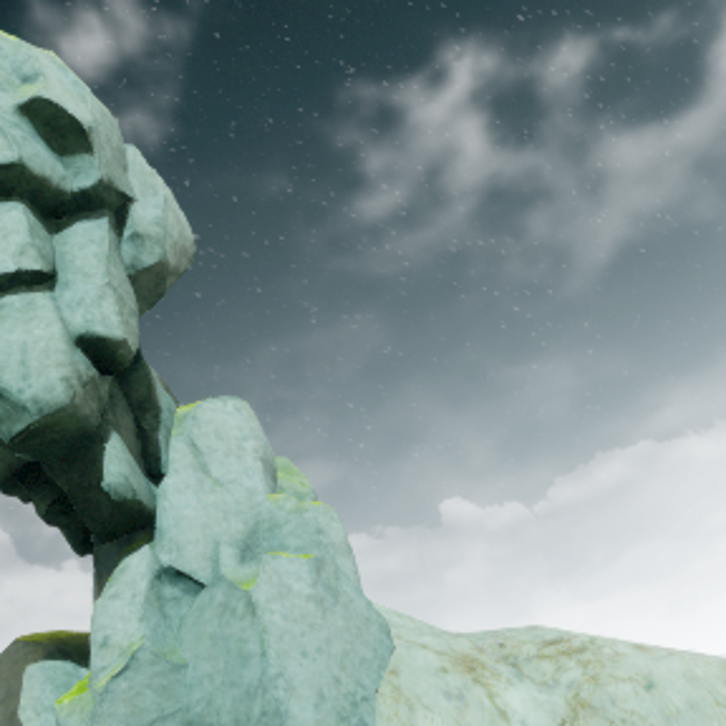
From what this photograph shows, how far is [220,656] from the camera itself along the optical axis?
18.7m

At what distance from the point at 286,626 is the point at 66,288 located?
9062mm

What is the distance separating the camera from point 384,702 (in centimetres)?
1866

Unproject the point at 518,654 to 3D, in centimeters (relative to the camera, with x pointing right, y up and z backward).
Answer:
(409, -783, -2024)

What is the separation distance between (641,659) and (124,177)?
58.5ft

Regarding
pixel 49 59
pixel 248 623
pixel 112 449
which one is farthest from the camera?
pixel 49 59

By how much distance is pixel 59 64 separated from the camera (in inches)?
911

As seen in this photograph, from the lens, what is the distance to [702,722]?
16.6 m

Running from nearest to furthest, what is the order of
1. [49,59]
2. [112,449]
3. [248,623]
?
[248,623] → [112,449] → [49,59]

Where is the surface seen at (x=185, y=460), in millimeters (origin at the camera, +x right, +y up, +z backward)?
(-4427, -2756, -22175)

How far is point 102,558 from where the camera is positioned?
68.9ft

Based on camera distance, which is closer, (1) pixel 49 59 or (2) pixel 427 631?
(2) pixel 427 631

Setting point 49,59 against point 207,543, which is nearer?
point 207,543

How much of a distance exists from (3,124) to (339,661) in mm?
13972

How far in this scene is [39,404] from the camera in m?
18.8

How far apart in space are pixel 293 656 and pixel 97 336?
8.41m

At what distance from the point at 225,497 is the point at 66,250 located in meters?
6.76

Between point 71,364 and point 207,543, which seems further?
point 207,543

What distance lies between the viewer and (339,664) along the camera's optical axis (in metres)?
18.7

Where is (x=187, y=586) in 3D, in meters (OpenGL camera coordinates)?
(-4.21, -5.69, -20.54)

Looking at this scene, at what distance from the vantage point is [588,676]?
1856cm

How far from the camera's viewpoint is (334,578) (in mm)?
20451

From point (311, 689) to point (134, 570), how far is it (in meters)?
5.37
